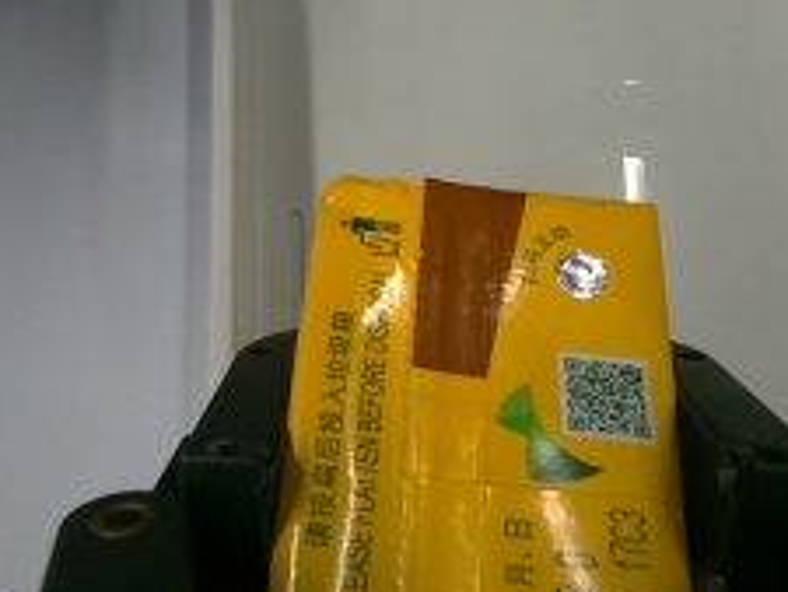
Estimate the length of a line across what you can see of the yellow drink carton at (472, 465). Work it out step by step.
Actual span ≈ 3.9 cm
Opposite edges: (288, 465), (677, 465)
Apparent span = 677 - 288 = 389 px
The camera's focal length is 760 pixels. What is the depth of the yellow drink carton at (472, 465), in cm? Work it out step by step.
Depth = focal length × actual span / apparent span = 760 × 3.9 / 389 = 7.6 cm
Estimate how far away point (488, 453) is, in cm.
7.6
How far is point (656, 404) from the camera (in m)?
0.079
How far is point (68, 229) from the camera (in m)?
0.208
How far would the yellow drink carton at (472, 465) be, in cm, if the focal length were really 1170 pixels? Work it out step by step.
Depth = focal length × actual span / apparent span = 1170 × 3.9 / 389 = 11.7 cm
